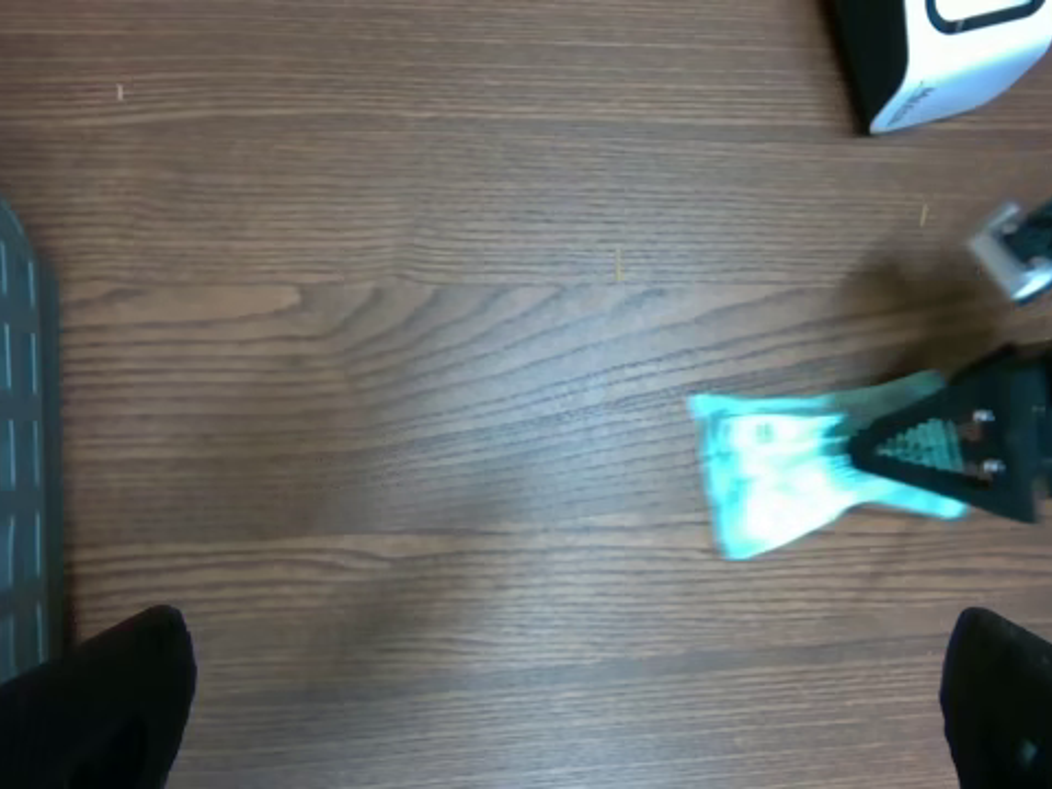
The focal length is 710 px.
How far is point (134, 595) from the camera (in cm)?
32.8
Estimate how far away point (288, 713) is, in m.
0.334
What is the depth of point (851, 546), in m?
0.385
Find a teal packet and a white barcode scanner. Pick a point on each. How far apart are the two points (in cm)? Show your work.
Teal packet: pixel (785, 483), depth ≈ 38.1 cm
White barcode scanner: pixel (936, 53), depth ≈ 34.7 cm
Offset across the image ≈ 22.5 cm
Depth offset = 38.1 - 34.7 = 3.4 cm
Total distance = √(offset across the image² + depth offset²) = √(22.5² + 3.4²) = 22.8 cm
